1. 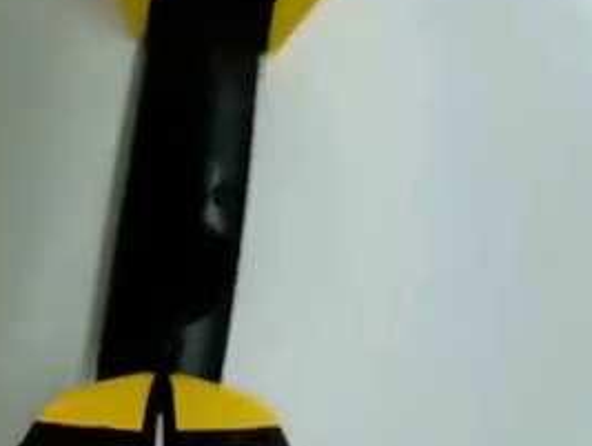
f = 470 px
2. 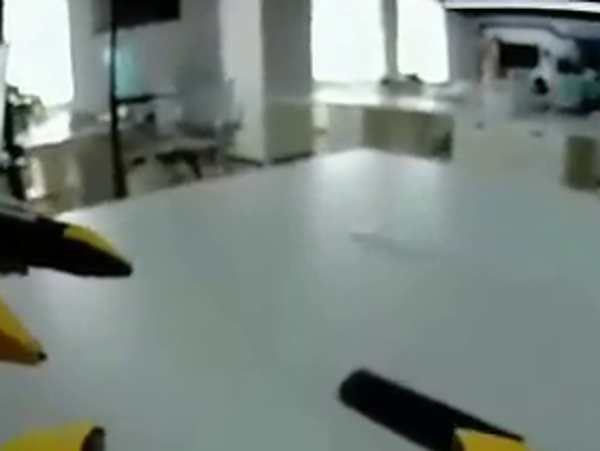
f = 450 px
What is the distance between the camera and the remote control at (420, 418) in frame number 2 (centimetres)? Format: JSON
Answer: {"answer_cm": 30.0}
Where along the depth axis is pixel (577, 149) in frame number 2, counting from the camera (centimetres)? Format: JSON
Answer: {"answer_cm": 248.2}
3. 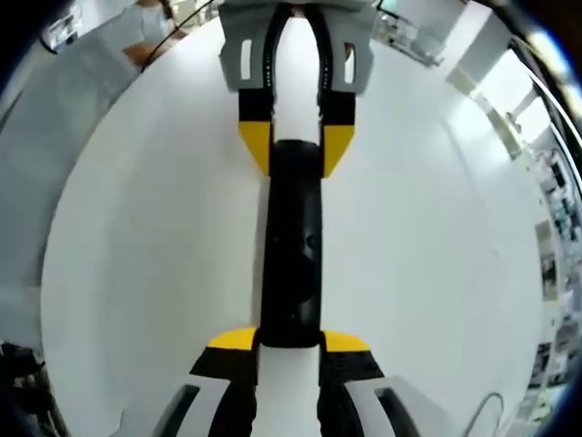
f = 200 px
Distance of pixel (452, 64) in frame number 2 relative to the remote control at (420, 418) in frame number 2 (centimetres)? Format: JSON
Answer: {"answer_cm": 503.4}
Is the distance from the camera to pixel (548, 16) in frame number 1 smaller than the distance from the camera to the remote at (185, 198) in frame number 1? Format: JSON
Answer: {"answer": false}
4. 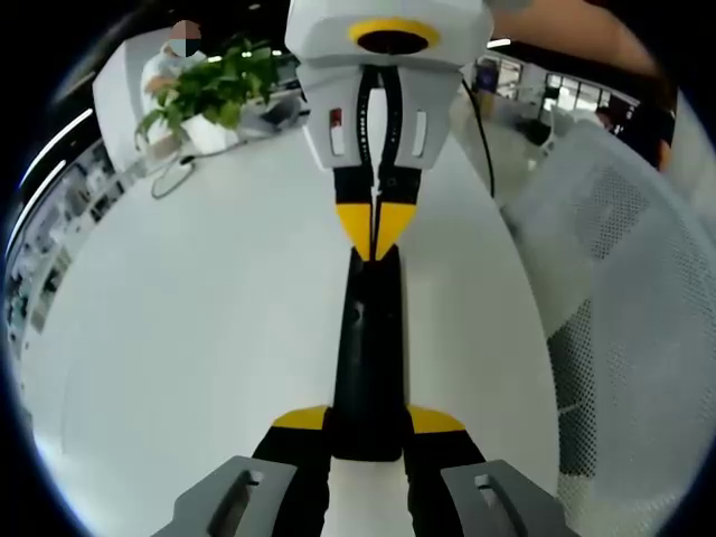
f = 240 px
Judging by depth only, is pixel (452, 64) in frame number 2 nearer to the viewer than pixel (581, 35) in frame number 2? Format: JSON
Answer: {"answer": false}
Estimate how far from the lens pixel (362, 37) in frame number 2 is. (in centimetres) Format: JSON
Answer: {"answer_cm": 456.4}
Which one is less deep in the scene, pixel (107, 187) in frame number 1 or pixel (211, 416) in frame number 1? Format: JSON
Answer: {"answer": "pixel (211, 416) in frame number 1"}
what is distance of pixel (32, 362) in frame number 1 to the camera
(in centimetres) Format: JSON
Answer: {"answer_cm": 12.6}
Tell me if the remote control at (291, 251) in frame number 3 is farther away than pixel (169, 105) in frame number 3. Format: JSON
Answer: {"answer": false}
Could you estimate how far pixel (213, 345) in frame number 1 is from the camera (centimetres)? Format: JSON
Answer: {"answer_cm": 13.5}
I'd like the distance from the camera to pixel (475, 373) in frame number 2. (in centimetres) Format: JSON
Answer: {"answer_cm": 36.1}
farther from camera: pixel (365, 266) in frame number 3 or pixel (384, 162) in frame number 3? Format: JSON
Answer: {"answer": "pixel (384, 162) in frame number 3"}
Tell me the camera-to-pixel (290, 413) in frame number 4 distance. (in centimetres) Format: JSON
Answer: {"answer_cm": 8.7}
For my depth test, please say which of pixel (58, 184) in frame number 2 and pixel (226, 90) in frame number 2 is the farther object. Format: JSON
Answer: {"answer": "pixel (226, 90) in frame number 2"}
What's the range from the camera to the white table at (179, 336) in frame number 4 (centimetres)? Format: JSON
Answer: {"answer_cm": 15.0}
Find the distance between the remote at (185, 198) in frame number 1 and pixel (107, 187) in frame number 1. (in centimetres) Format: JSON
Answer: {"answer_cm": 2.7}
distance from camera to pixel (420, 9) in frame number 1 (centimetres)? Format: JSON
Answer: {"answer_cm": 18.6}
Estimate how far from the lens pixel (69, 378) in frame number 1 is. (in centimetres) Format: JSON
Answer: {"answer_cm": 12.9}
